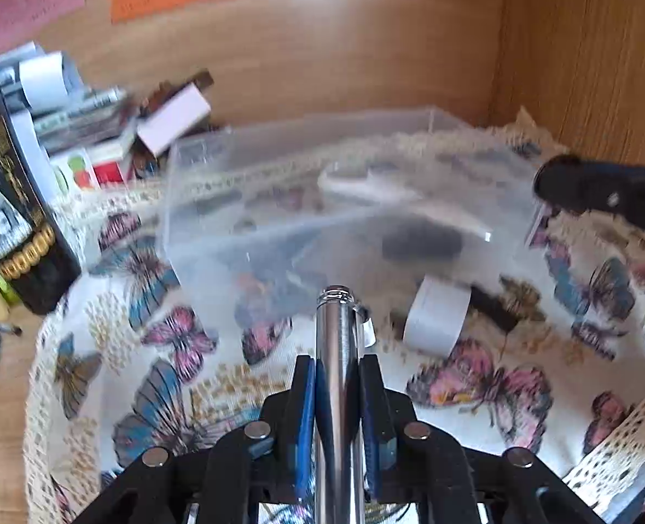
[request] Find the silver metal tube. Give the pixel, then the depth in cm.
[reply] [337, 420], 9.6 cm
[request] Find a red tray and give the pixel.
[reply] I can't answer that: there isn't a red tray in the photo.
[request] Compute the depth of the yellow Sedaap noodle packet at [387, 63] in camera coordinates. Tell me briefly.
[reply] No yellow Sedaap noodle packet in view, so I can't say.
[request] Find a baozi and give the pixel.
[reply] I'd need a view that shows the baozi, and this one doesn't.
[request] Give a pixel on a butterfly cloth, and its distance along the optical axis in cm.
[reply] [163, 409], 15.7 cm
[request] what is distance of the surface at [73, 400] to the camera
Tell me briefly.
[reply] Roughly 15.4 cm from the viewpoint.
